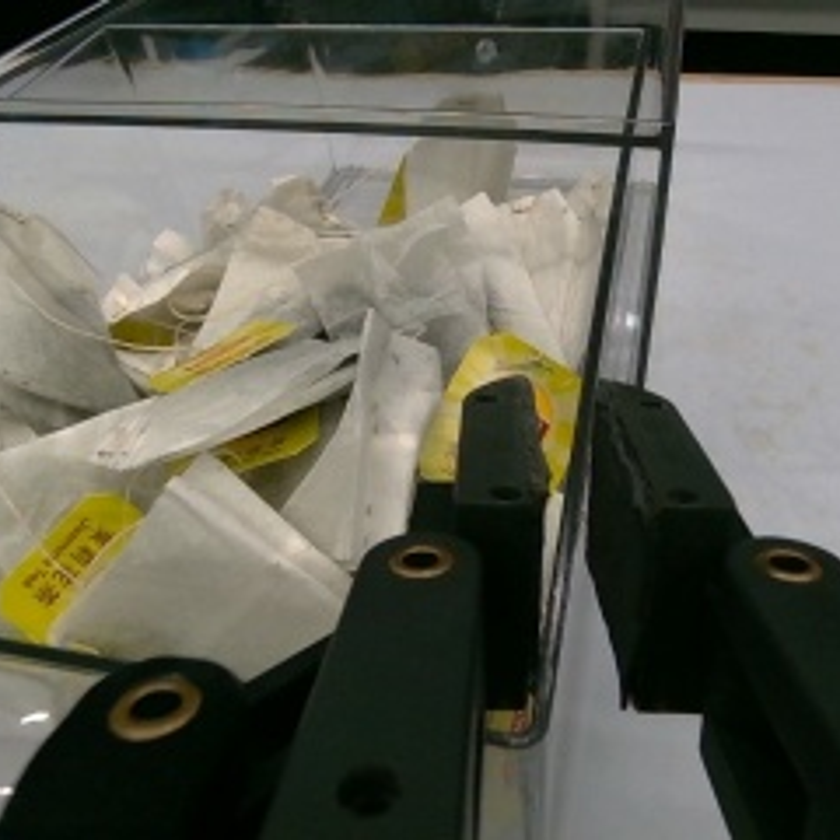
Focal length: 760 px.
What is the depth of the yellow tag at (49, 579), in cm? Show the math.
Physical span: about 2.4 cm
Opposite edges: (12, 624), (118, 499)
Span in pixels = sqrt((118 - 12)^2 + (624 - 499)^2) = 164 px
Distance = focal length * physical span / span in pixels = 760 * 2.4 / 164 = 11.1 cm
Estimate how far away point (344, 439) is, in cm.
10.4
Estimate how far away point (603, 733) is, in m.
0.168
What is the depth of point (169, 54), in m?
0.212
